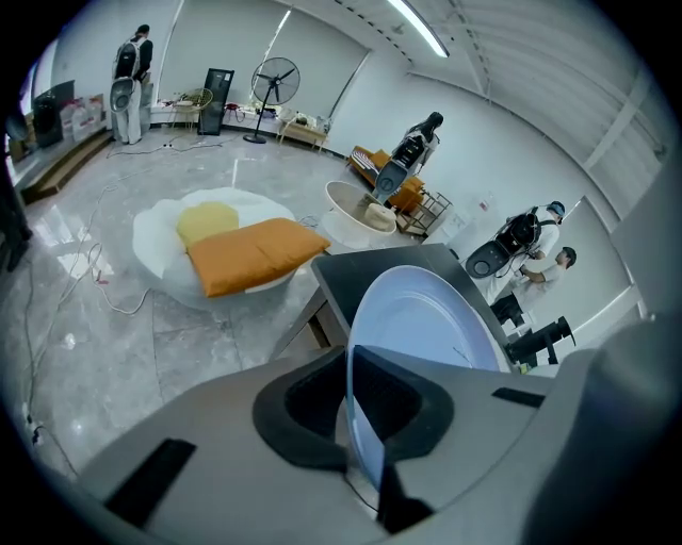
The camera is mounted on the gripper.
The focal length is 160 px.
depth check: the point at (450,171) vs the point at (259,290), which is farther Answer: point at (450,171)
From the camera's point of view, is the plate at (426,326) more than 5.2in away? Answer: Yes.
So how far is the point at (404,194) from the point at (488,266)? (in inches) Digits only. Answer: 67.0
